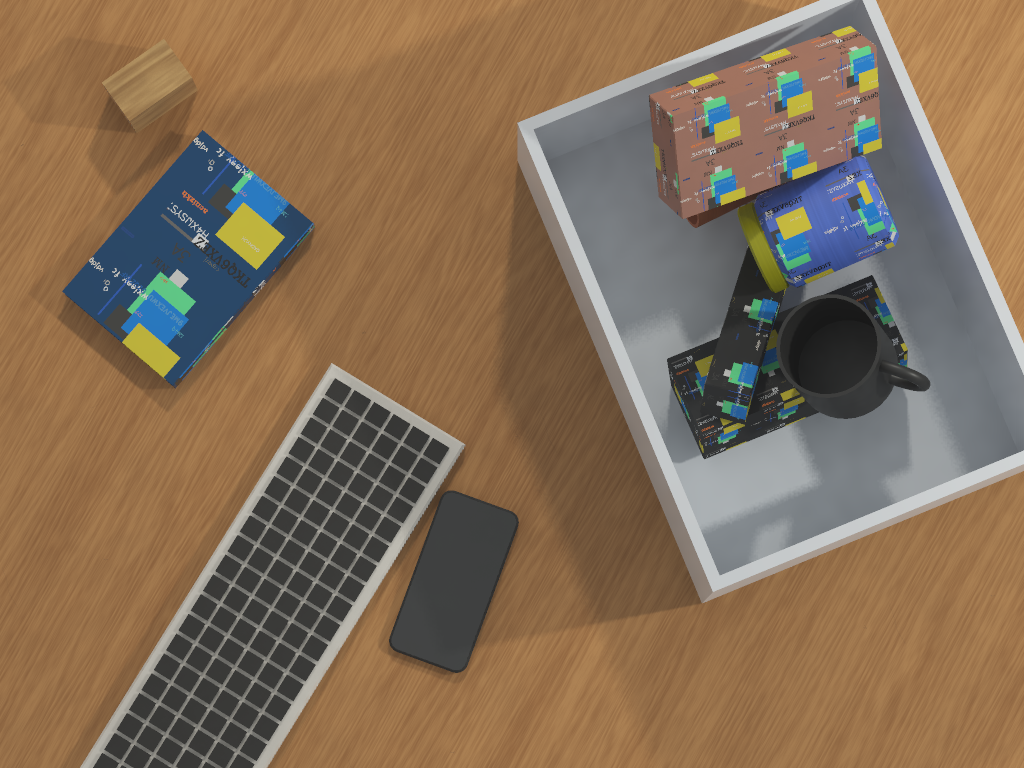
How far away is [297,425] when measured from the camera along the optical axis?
2.911 metres

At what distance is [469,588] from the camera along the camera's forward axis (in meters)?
2.901

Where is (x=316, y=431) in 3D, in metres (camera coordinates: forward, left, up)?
(2.907, 0.161, -0.039)

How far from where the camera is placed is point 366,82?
2958 mm

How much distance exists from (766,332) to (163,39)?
0.554 m

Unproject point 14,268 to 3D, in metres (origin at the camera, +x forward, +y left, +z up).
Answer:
(2.941, 0.415, 0.096)

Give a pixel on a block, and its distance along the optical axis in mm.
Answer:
(150, 86), 2903 mm

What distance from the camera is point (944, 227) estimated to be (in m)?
2.838

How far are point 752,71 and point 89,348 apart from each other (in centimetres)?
61.1

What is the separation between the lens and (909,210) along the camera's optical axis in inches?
115.79

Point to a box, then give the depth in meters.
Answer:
(766,121), 2.738 meters

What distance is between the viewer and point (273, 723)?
2880 mm

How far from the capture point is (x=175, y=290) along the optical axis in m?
2.919

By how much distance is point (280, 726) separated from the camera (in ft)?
9.458

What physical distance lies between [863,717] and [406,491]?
0.419m

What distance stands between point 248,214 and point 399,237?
0.127 m
